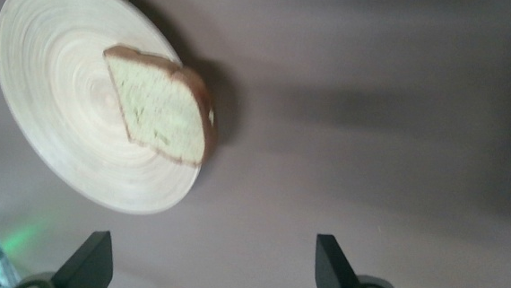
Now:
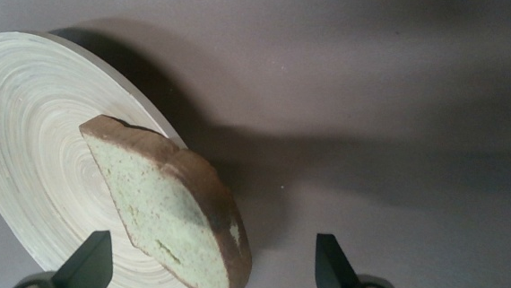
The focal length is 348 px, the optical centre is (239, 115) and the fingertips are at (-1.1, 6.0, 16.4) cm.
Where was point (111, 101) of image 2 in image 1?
[130, 35]
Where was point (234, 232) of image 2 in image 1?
[211, 118]
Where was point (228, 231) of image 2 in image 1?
[207, 116]
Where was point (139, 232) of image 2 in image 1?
[139, 129]
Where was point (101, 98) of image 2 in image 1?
[122, 32]
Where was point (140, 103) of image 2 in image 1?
[156, 37]
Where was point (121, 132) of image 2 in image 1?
[137, 56]
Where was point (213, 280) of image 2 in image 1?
[194, 148]
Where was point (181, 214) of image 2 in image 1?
[179, 106]
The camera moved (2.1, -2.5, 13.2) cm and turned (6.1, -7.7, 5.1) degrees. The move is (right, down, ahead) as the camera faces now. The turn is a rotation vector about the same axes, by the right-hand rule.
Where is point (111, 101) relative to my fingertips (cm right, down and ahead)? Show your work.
Match in image 1: (130, 35)
Lens distortion: small
Corrected for the turn = (130, 35) rotated by (-6.1, 7.7, -5.1) degrees = (176, 83)
Shift in x = 176 - 111 = 65 px
Pixels from centre = 176 - 239 = -63 px
Depth = (focal length * move right - pixels from centre * move ahead) / shift = (348 * 2.1 - (-63) * 13.2) / 65 = (730.8 - (-831.6)) / 65 = 1562.4 / 65 = 24.0 cm
Right of the camera = (x - centre x) * depth / focal length = (111 - 239) * 24.0 / 348 = -8.8 cm
Down from the camera = (y - centre y) * depth / focal length = (101 - 115) * 24.0 / 348 = -1.0 cm
Offset = (right, down, depth) - fingertips = (-8.8, -1.0, 24.0) - (-1.1, 6.0, 16.4) = (-7.7, -7.0, 7.6) cm
Between the fingers? no
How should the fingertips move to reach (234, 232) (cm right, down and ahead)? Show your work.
Match in image 1: (211, 118)
Lens distortion: small
Corrected for the turn = (211, 118) rotated by (-6.1, 7.7, -5.1) degrees = (260, 156)
Shift in y = 156 - 232 = -76 px
Pixels from centre = 156 - 115 = 41 px
Depth = (focal length * move down - pixels from centre * move ahead) / shift = (348 * (-2.5) - 41 * 13.2) / (-76) = (-870 - 541.2) / (-76) = -1411.2 / (-76) = 18.6 cm
Right of the camera = (x - centre x) * depth / focal length = (234 - 239) * 18.6 / 348 = -0.3 cm
Down from the camera = (y - centre y) * depth / focal length = (232 - 115) * 18.6 / 348 = 6.3 cm
Offset = (right, down, depth) - fingertips = (-0.3, 6.3, 18.6) - (-1.1, 6.0, 16.4) = (0.8, 0.3, 2.2) cm
Between the fingers? no
